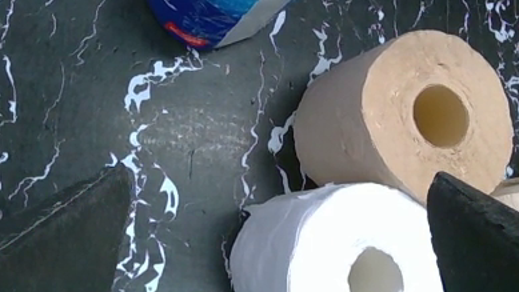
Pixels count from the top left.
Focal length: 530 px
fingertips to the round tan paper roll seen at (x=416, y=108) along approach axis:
13.8 centimeters
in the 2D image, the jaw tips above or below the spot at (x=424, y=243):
Above
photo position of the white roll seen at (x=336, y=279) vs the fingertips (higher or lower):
Lower
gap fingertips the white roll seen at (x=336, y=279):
15.4 centimeters
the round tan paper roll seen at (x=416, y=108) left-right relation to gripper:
Right
